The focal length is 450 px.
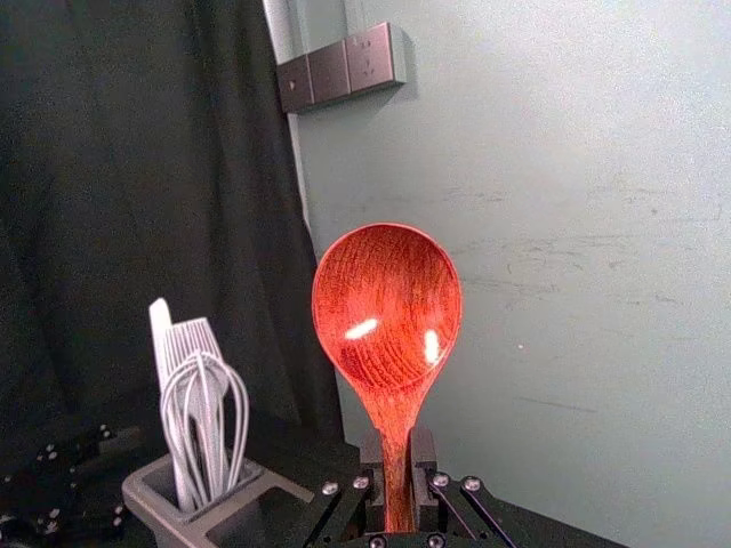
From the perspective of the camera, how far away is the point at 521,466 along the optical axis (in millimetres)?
764

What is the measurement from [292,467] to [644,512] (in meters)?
0.523

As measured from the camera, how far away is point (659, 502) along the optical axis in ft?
2.099

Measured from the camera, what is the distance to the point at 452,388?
0.815 meters

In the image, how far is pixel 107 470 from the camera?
1.866ft

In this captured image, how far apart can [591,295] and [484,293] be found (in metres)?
0.160

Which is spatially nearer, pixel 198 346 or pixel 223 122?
pixel 198 346

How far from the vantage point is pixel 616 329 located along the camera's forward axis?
623 mm

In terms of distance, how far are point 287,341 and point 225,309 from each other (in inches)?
5.85

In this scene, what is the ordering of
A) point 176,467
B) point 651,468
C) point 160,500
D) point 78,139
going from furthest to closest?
point 78,139, point 651,468, point 176,467, point 160,500

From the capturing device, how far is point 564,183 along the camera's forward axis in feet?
2.040

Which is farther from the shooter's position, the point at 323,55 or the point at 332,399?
the point at 332,399

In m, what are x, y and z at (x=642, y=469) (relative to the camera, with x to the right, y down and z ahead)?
(0.402, 0.282, 0.644)

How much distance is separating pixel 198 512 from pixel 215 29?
81.5 cm

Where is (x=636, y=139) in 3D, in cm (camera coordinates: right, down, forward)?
(34.0, -16.9, 55.7)

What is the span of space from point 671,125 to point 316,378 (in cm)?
75.3

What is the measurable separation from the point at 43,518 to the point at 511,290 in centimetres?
61.8

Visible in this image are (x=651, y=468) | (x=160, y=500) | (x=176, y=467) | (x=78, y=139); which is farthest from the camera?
(x=78, y=139)

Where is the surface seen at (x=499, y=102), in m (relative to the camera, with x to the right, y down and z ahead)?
(0.195, -0.251, 0.648)

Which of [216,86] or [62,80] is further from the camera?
[216,86]

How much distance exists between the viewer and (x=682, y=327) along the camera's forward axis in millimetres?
574

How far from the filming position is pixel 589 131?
23.11 inches

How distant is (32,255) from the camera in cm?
68.1
